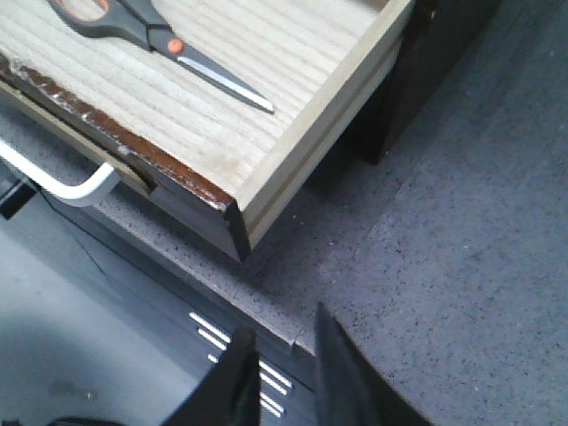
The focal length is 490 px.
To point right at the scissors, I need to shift 10.3 cm to the left and 8.5 cm up.
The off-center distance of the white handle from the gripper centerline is 10.9 cm to the left.
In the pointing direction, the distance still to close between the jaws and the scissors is 26.2 cm.
